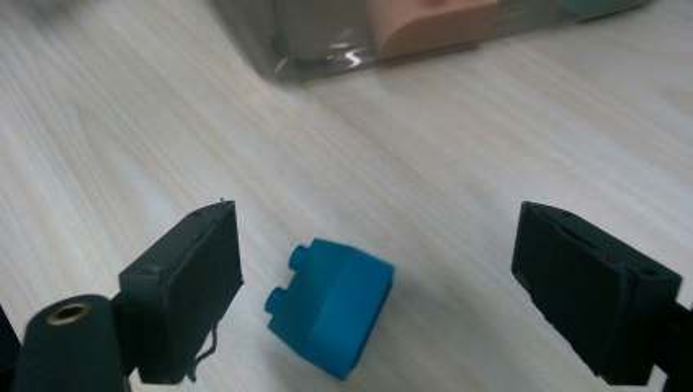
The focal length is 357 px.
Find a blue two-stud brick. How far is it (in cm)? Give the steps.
Pixel: (331, 304)
Opposite edges: (300, 355), (352, 248)
Apparent size = sqrt((352 - 300)^2 + (355 - 248)^2) = 119 px
True size: about 3.1 cm
Depth = focal length * true size / apparent size = 357 * 3.1 / 119 = 9.3 cm
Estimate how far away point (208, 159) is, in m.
0.151
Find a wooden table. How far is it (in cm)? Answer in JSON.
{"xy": [491, 147], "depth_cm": 14.0}
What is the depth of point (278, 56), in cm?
16.5
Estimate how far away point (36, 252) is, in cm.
14.3
